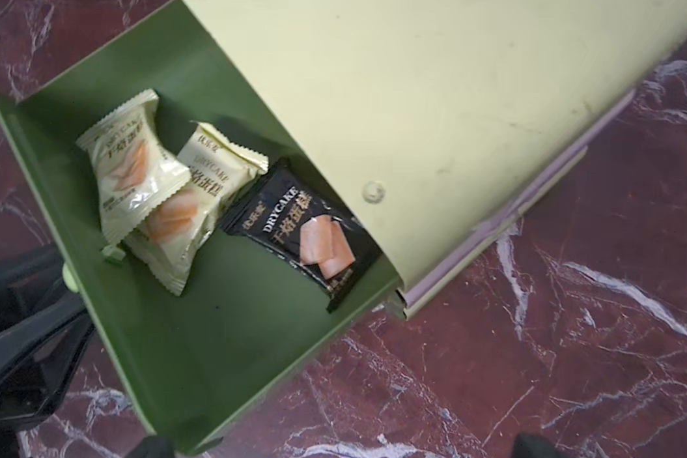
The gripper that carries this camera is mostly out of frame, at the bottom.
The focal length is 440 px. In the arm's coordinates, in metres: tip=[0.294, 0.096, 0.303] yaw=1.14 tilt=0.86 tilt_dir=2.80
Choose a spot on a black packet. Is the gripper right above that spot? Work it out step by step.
Black packet: pixel (279, 205)
Where the gripper would land: (378, 417)
Error right in the picture ≈ -0.046 m
Error up in the picture ≈ 0.102 m
Picture right, in the arm's axes = (cos(yaw), sin(yaw)) = (cos(1.14), sin(1.14)) = (0.418, 0.909)
Picture up, in the arm's axes = (-sin(yaw), cos(yaw)) = (-0.909, 0.418)
Move = error right · picture right + error up · picture up = -0.046 · (0.418, 0.909) + 0.102 · (-0.909, 0.418) = (-0.112, 0.001) m
Target = tip + move = (0.294, 0.096) + (-0.112, 0.001) = (0.182, 0.097) m
Distance to move = √((-0.112)² + 0.001²) = 0.112 m
Lined up (within 0.02 m)? 0.112 ≥ 0.02, so no
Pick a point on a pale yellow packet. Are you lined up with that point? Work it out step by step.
Pale yellow packet: pixel (175, 230)
Where the gripper would land: (378, 417)
Error right in the picture ≈ -0.101 m
Error up in the picture ≈ 0.089 m
Picture right, in the arm's axes = (cos(yaw), sin(yaw)) = (cos(1.14), sin(1.14)) = (0.418, 0.909)
Picture up, in the arm's axes = (-sin(yaw), cos(yaw)) = (-0.909, 0.418)
Move = error right · picture right + error up · picture up = -0.101 · (0.418, 0.909) + 0.089 · (-0.909, 0.418) = (-0.123, -0.055) m
Target = tip + move = (0.294, 0.096) + (-0.123, -0.055) = (0.171, 0.041) m
Distance to move = √((-0.123)² + (-0.055)²) = 0.135 m
Lined up (within 0.02 m)? 0.135 ≥ 0.02, so no
